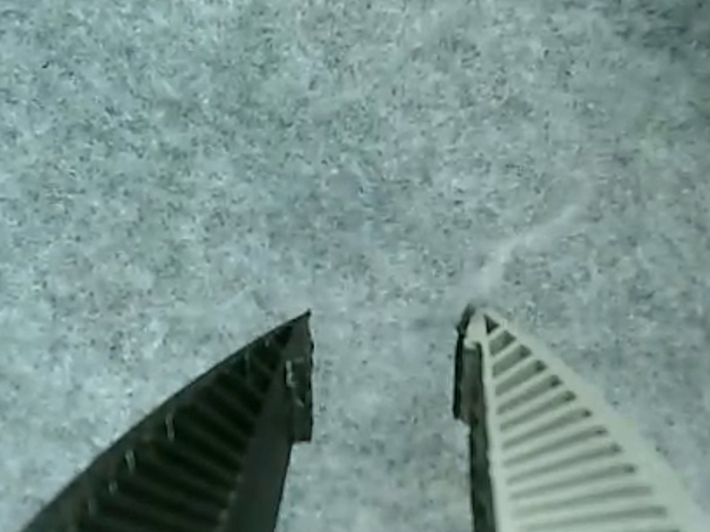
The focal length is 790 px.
[INFO] the carpet at (149,65) depth: 15.0 cm
[INFO] the spot at pixel (248,409) depth: 11.0 cm
[INFO] the spot at pixel (23,102) depth: 15.1 cm
[INFO] the spot at pixel (395,272) depth: 15.2 cm
[INFO] the spot at pixel (684,81) depth: 14.8 cm
[INFO] the spot at pixel (365,124) depth: 15.0 cm
[INFO] the spot at pixel (89,262) camera distance: 15.4 cm
[INFO] the spot at pixel (555,473) range from camera: 9.5 cm
